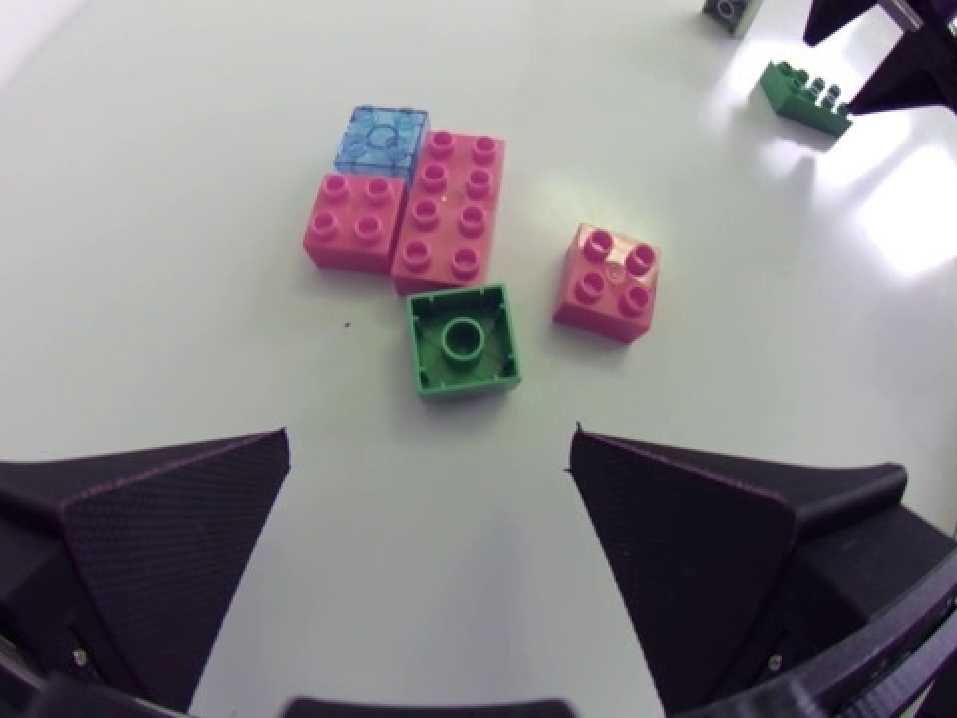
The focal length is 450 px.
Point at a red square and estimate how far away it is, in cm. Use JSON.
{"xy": [351, 220], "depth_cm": 15.4}
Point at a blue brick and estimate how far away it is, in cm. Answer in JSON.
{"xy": [381, 138], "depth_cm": 16.6}
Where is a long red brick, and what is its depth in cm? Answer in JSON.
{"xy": [447, 206], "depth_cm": 15.3}
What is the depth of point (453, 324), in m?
0.138
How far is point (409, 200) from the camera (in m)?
0.156
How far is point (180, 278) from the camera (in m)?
0.175
